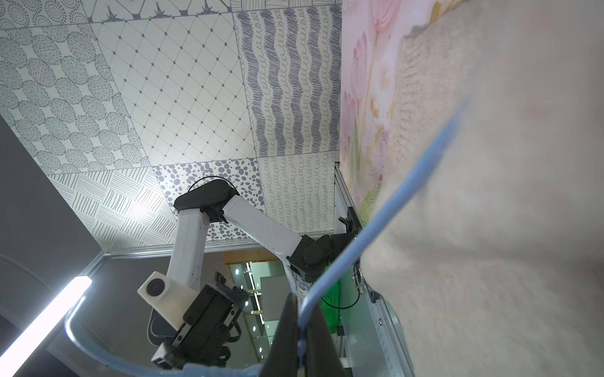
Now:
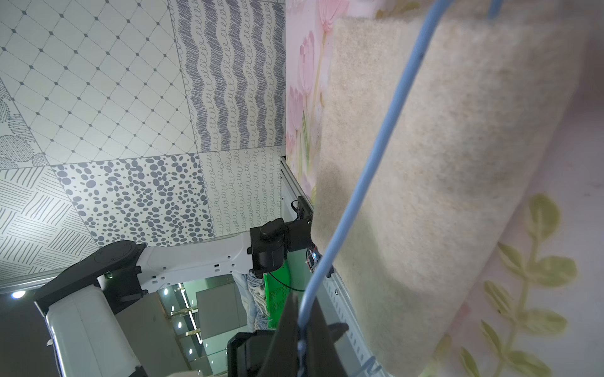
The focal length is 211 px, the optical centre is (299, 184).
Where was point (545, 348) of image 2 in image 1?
out of view
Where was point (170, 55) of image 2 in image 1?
[235, 70]
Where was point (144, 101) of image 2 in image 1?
[215, 113]
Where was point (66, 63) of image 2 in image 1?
[161, 86]
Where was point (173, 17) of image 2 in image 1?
[238, 36]
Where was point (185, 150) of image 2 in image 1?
[246, 155]
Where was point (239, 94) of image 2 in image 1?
[294, 101]
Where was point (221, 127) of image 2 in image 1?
[277, 134]
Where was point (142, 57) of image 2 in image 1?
[213, 75]
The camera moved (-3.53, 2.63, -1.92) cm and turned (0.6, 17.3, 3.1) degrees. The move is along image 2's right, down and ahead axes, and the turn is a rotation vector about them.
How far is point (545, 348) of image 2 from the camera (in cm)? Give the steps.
Match in image 1: out of view, so can't triangulate
Estimated depth ~ 13.2 cm
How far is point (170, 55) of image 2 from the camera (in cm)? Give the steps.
Match in image 1: (235, 70)
Lens distortion: small, but non-square pixels can throw off triangulation
Estimated depth ~ 50.7 cm
